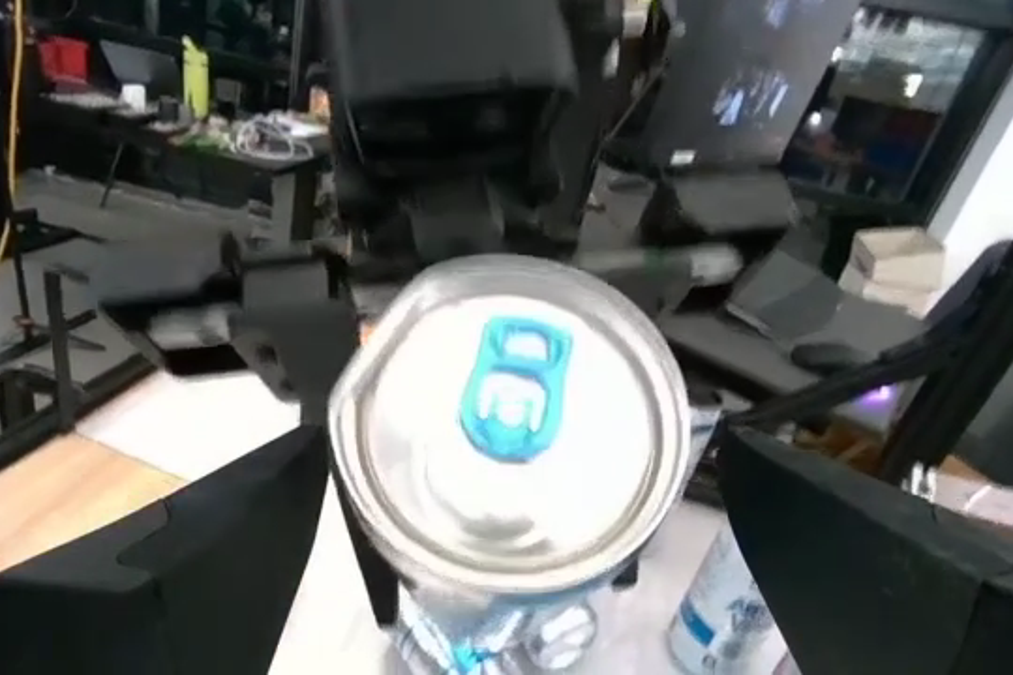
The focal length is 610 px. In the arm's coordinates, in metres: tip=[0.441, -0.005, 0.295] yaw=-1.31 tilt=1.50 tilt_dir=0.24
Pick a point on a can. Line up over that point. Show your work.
Can: pixel (514, 471)
Going straight down, the gripper lands at: (519, 450)
Gap right in the picture ≈ -0.004 m
Gap up in the picture ≈ -0.014 m
Picture right, in the arm's axes = (cos(yaw), sin(yaw)) = (cos(-1.31), sin(-1.31)) = (0.258, -0.966)
Picture up, in the arm's axes = (-sin(yaw), cos(yaw)) = (0.966, 0.258)
Move = gap right · picture right + gap up · picture up = -0.004 · (0.258, -0.966) + (-0.014) · (0.966, 0.258) = (-0.015, 0.000) m
New position = tip + move = (0.441, -0.005) + (-0.015, 0.000) = (0.426, -0.005) m
Distance to move = √((-0.015)² + 0.000²) = 0.015 m
Lined up already (within 0.02 m)? 0.015 < 0.02, so yes
